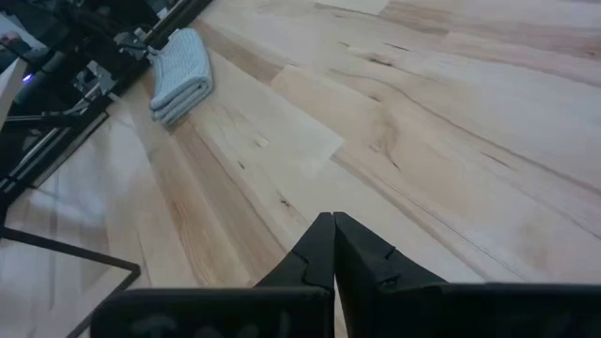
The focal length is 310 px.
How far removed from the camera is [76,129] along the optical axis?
1.964 feet

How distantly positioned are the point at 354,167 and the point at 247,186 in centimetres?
10.7

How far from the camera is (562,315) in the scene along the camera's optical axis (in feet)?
0.116

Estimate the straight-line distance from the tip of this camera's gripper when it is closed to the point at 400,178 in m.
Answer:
0.123

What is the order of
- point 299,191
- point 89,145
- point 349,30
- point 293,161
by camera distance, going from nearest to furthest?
1. point 299,191
2. point 293,161
3. point 349,30
4. point 89,145

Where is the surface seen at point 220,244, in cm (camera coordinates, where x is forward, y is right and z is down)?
(27.0, -7.2, 6.5)

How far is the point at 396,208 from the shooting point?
0.207 metres

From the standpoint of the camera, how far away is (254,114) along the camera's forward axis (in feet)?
1.133

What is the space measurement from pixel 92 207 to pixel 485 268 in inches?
18.74

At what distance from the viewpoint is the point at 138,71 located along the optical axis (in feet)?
1.981

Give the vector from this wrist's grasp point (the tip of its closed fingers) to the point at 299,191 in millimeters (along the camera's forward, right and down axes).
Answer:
(148, -12, -2)

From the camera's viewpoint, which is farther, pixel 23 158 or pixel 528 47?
pixel 23 158

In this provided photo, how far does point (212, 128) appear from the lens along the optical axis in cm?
37.4

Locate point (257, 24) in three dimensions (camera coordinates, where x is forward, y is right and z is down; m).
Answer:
(0.458, -0.066, -0.220)

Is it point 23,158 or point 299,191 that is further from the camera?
point 23,158

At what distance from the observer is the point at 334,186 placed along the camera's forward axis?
24.1 cm

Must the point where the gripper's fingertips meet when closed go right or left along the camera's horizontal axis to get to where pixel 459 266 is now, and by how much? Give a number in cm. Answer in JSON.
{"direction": "right", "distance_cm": 7.9}

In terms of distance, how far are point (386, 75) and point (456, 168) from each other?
11.5 cm

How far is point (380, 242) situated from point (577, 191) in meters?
0.151

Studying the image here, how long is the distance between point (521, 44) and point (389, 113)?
0.104m

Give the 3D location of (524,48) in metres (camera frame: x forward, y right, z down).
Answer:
(0.219, 0.162, -0.089)

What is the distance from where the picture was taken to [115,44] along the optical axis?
1.897 ft

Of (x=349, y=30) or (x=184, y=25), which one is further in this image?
(x=184, y=25)

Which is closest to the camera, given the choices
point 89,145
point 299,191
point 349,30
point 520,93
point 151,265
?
point 520,93

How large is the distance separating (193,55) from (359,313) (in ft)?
1.558

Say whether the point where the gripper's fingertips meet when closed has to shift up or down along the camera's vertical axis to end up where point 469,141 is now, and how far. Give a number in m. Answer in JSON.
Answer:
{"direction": "up", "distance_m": 0.039}

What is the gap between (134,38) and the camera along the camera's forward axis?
624 millimetres
